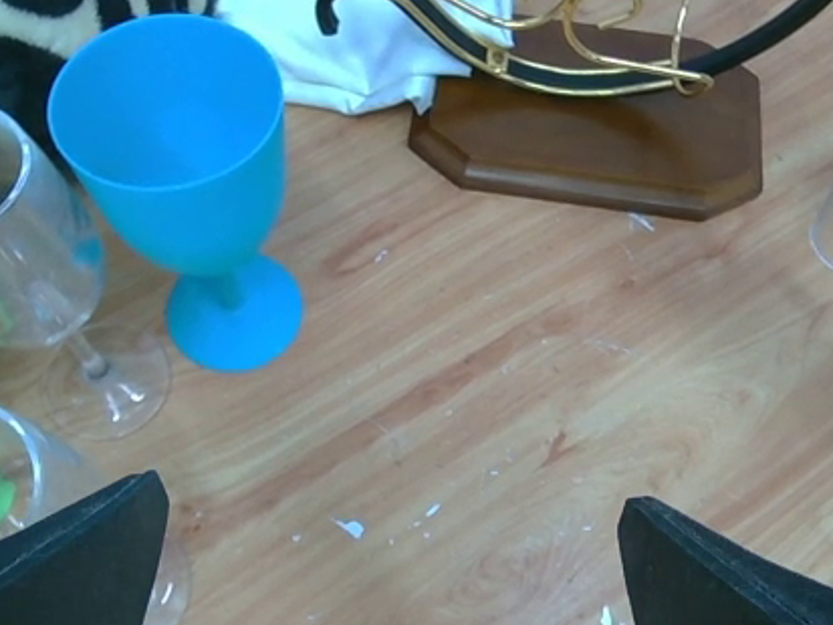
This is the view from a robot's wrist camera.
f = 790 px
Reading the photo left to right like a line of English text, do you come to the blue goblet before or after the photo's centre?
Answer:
before
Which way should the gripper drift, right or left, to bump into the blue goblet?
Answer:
left
